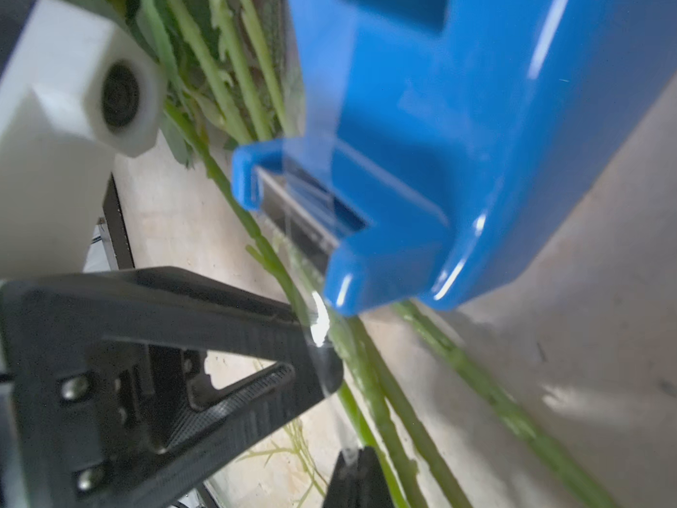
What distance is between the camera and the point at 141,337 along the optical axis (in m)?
0.082

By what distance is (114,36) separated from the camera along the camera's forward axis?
9.5 cm

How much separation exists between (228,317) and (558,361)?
0.078m

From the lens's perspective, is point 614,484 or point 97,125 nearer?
point 614,484

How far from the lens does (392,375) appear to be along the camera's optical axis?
0.107 m

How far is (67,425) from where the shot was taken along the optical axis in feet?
0.262

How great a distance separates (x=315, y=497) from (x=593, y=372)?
7.10 inches

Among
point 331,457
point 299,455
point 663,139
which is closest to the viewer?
point 663,139

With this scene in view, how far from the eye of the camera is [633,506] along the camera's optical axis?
0.196ft

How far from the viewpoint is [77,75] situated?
9.2cm

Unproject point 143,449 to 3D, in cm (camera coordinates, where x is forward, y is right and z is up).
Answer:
(9.1, -5.2, -4.9)

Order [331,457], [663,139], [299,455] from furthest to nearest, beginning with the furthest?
[299,455], [331,457], [663,139]

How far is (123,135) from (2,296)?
0.176 ft

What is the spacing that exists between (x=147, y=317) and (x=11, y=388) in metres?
0.029

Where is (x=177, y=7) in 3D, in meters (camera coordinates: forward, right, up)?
(0.114, -0.053, 0.076)

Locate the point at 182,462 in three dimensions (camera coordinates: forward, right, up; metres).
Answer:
(0.087, -0.040, -0.050)

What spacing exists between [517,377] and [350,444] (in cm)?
4.8

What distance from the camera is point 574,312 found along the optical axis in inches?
2.34

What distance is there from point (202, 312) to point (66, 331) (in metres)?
0.029

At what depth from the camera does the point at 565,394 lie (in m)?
0.065

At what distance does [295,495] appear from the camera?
0.707 feet

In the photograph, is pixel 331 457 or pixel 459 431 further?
pixel 331 457
